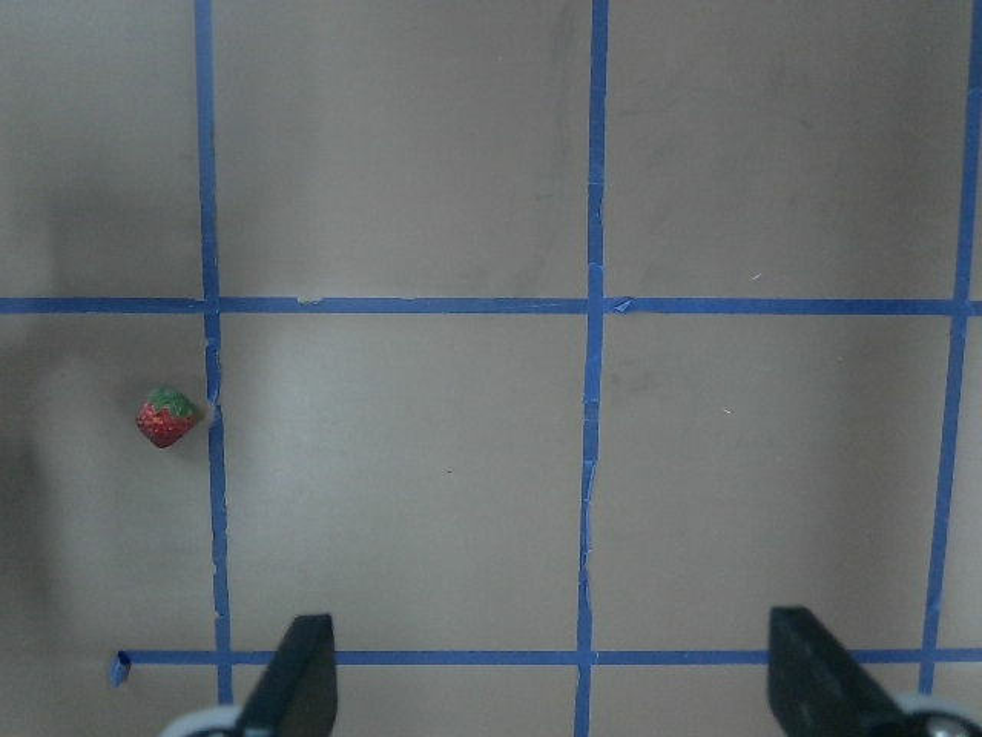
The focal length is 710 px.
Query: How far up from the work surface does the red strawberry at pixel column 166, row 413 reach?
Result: about 3 centimeters
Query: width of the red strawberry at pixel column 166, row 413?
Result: about 3 centimeters
